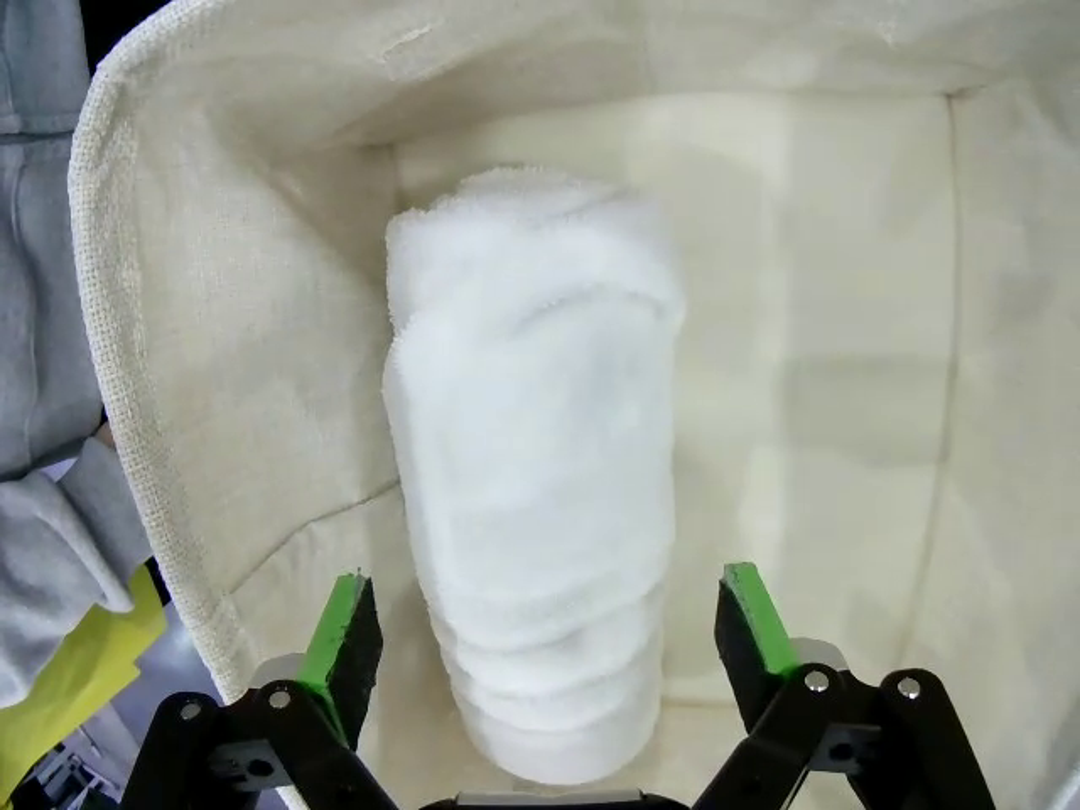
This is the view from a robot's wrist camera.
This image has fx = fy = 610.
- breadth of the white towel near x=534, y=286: 8 cm
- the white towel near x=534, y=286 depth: 14 cm
